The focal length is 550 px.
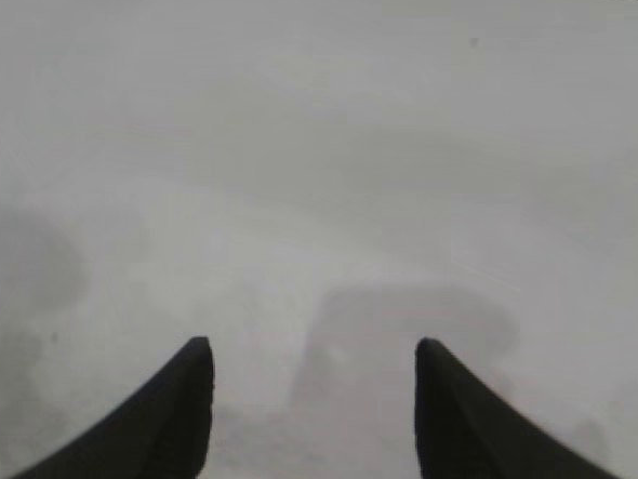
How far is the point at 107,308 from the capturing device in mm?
281

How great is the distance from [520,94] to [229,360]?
0.614 feet

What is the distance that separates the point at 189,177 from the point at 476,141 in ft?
0.476

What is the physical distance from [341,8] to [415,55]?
0.050m

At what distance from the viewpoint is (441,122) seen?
269mm

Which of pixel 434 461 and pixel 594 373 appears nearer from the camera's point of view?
pixel 434 461

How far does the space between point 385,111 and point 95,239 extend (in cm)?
16.4

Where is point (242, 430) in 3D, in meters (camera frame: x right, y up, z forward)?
(-0.035, -0.087, 0.255)

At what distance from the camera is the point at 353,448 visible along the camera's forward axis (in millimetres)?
244

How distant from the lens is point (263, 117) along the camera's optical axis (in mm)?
289

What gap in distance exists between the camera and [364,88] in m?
0.282

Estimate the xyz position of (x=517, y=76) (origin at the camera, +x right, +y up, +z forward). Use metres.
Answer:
(0.095, 0.078, 0.268)

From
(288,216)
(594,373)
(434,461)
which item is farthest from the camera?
(288,216)

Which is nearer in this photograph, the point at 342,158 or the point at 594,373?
the point at 594,373

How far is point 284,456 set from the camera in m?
0.248

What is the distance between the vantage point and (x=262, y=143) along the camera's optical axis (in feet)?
0.937

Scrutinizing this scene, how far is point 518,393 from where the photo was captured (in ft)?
0.774

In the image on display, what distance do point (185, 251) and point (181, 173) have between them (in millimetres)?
42

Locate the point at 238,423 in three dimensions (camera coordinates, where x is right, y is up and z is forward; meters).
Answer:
(-0.037, -0.084, 0.256)

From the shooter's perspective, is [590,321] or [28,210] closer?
[590,321]

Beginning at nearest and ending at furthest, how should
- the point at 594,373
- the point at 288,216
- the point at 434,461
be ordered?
the point at 434,461 → the point at 594,373 → the point at 288,216

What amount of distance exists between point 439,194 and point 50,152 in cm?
21.3

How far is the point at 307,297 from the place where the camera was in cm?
26.2
